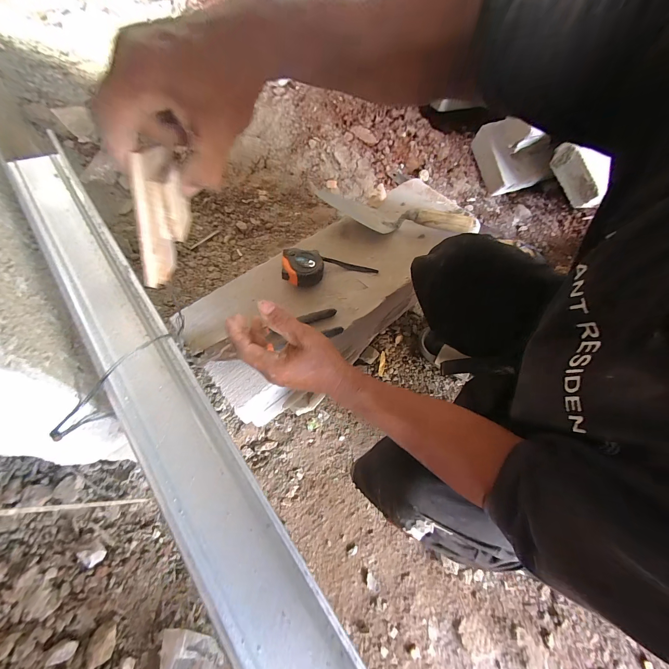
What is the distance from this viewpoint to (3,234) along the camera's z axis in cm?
35.2

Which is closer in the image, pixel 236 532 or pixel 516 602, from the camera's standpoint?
pixel 236 532

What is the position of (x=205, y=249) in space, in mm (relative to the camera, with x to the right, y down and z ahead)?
(-354, -233, 823)

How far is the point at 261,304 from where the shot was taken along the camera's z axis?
29.7cm

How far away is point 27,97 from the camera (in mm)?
1060

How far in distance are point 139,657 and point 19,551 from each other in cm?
26.6

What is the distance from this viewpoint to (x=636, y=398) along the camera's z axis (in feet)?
0.661

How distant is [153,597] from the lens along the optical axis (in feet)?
1.632

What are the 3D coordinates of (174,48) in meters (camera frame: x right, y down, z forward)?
(-0.091, -0.162, 0.170)

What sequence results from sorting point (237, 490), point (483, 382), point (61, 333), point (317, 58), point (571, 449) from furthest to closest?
point (483, 382)
point (61, 333)
point (237, 490)
point (571, 449)
point (317, 58)

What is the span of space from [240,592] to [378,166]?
3.421 ft

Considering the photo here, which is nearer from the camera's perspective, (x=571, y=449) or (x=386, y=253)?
(x=571, y=449)

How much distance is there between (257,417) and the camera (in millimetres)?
501

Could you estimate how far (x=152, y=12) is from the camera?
1.549 metres

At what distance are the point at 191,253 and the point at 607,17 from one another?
0.835 metres

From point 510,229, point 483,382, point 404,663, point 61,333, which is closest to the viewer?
point 61,333

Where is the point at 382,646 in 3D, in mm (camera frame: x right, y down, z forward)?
(77, 502, 483)

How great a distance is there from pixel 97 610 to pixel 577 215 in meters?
1.417

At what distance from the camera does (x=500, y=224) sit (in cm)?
90.1

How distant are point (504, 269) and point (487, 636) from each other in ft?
1.997

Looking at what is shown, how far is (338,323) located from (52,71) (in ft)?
5.249

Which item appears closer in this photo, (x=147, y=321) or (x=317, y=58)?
(x=317, y=58)

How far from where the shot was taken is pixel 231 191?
3.007 ft
